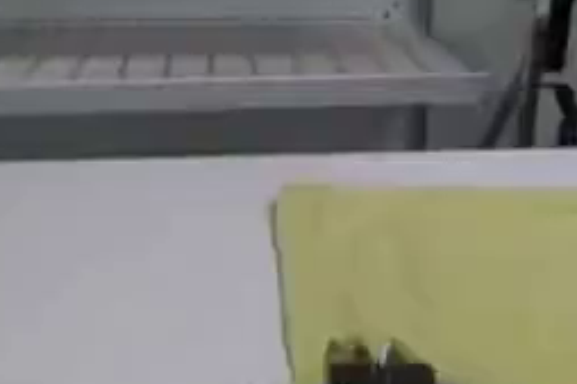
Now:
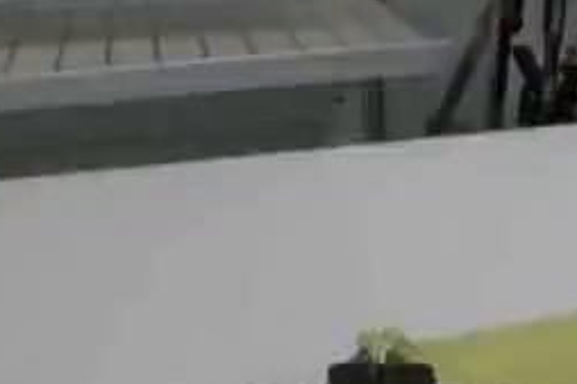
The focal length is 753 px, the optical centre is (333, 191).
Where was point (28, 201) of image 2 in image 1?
[82, 180]
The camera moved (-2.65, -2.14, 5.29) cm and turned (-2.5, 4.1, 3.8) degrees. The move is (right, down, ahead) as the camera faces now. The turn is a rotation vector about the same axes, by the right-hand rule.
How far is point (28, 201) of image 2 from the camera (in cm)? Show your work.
Match in image 1: (82, 180)
Lens distortion: small
With the camera's turn undone = (82, 180) rotated by (2.5, -4.1, -3.8) degrees = (19, 165)
Parallax in y = 165 − 201 = -36 px
Pixels from centre = 165 − 191 = -26 px
Depth = (focal length × move down − pixels from centre × move ahead) / parallax = (753 × (-2.14) − (-26) × 5.29) / (-36) = (-1611.42 − (-137.54)) / (-36) = -1473.88 / (-36) = 40.9 cm
